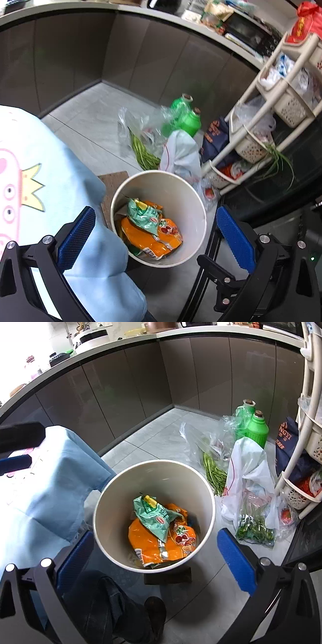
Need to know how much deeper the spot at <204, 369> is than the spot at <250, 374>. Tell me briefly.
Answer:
Around 20.9 centimetres, I think.
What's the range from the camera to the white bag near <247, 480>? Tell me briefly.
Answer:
Looks like 64.5 centimetres.
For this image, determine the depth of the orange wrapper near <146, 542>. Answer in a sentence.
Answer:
Its depth is about 27.0 centimetres.
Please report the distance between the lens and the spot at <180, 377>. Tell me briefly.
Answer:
105.8 centimetres.
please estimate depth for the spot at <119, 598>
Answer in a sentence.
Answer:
It's about 23.0 centimetres away.
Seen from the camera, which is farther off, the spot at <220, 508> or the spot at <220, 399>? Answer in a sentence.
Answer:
The spot at <220, 399> is further.
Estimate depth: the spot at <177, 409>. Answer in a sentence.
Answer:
I'd estimate 137.1 centimetres.
